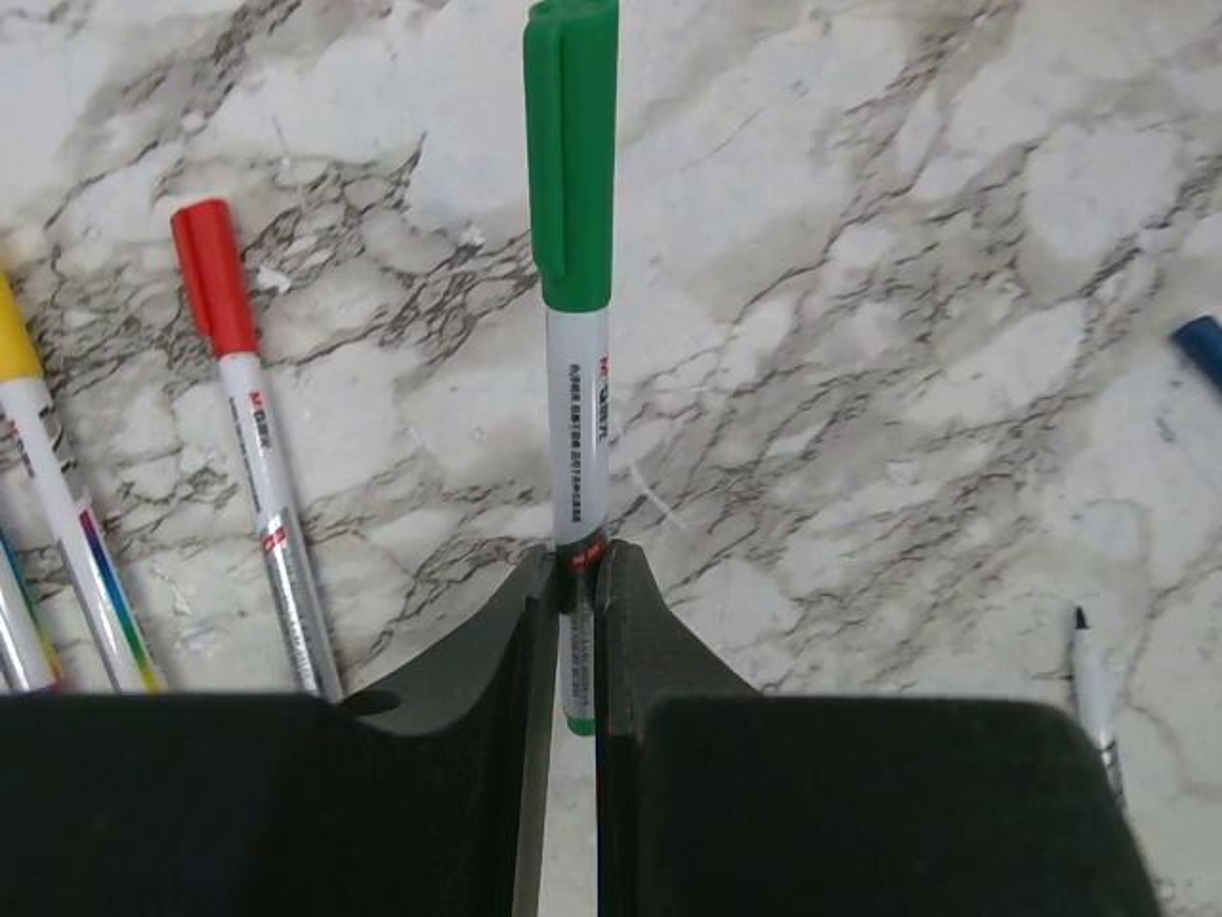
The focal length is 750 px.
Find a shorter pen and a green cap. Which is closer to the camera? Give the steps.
Shorter pen: pixel (1093, 698), depth ≈ 23.5 cm
Green cap: pixel (569, 33), depth ≈ 9.3 cm
Depths: 9.3 < 23.5
Answer: green cap
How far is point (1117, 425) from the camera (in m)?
0.247
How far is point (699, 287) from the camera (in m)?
0.223
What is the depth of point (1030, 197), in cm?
24.4
